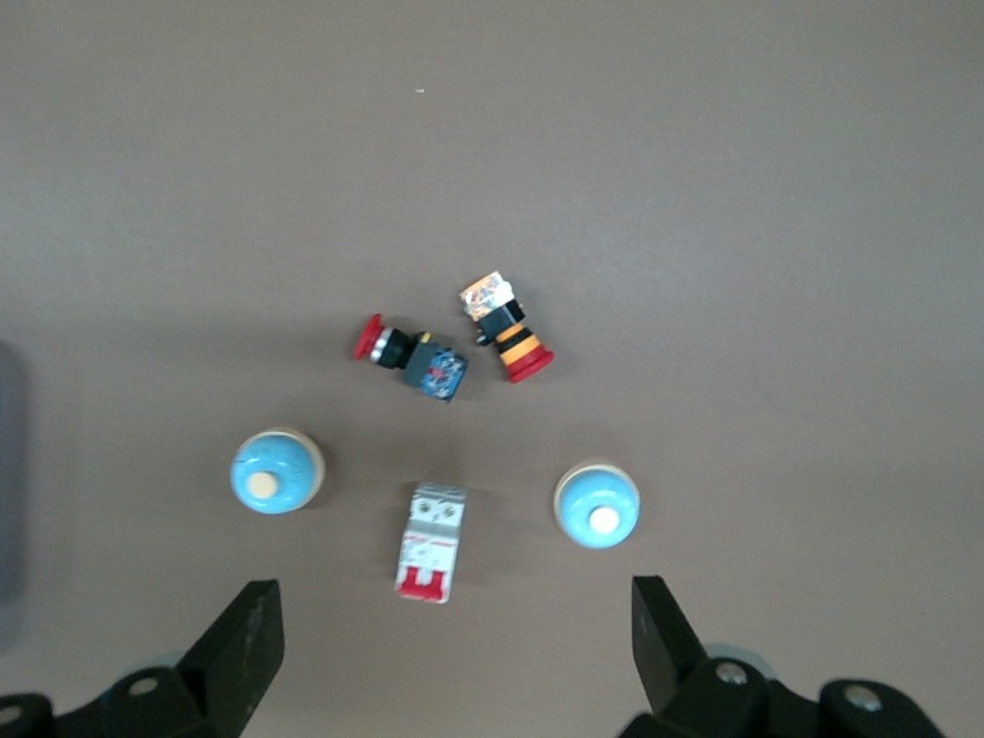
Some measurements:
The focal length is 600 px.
In order to align with the white circuit breaker at (432,534), should the arm translate left or right?
Answer:
Looks like left.
The white circuit breaker at (432,534): how far in front of the fingers, along the direction the hand points?
Answer:
The white circuit breaker at (432,534) is 0.236 meters ahead.
